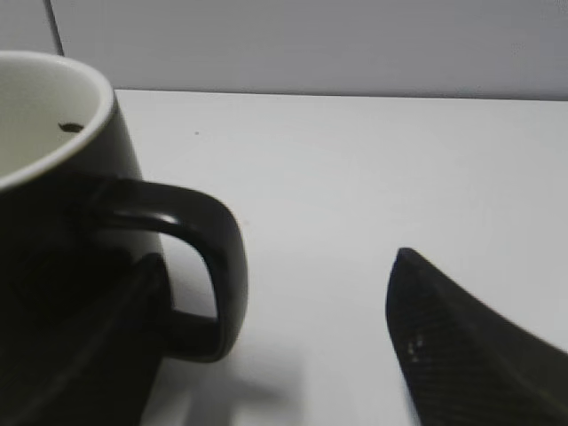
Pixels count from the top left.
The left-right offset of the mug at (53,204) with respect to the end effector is 4.5 centimeters left.
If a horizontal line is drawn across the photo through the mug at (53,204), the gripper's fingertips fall below it.
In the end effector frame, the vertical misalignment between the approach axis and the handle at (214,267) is 2.1 centimeters up.
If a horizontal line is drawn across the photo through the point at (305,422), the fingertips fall above it.
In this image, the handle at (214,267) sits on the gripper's left.
